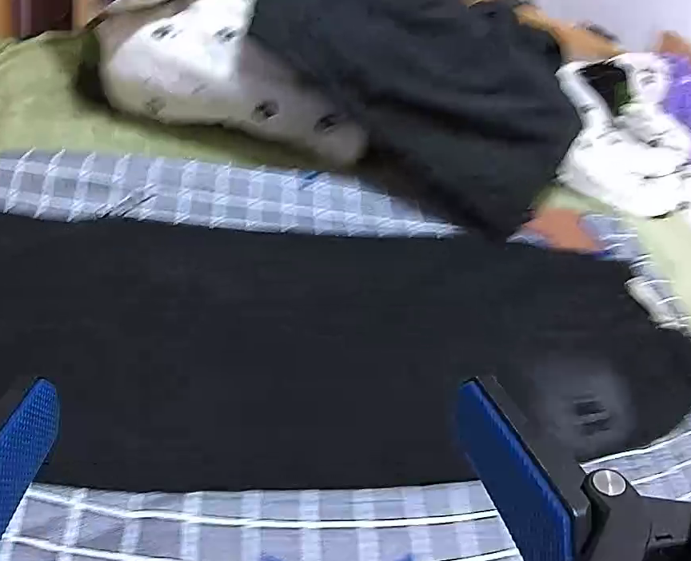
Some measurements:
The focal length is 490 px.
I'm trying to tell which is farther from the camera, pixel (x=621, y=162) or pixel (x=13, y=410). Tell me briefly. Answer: Looking at pixel (x=621, y=162) and pixel (x=13, y=410), the one further back is pixel (x=621, y=162).
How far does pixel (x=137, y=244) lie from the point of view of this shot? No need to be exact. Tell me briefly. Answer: Looking through the camera, pixel (x=137, y=244) is about 478mm away.
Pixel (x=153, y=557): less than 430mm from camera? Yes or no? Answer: Yes.
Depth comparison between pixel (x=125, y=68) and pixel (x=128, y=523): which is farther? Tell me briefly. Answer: Of pixel (x=125, y=68) and pixel (x=128, y=523), the one sitting further away is pixel (x=125, y=68).
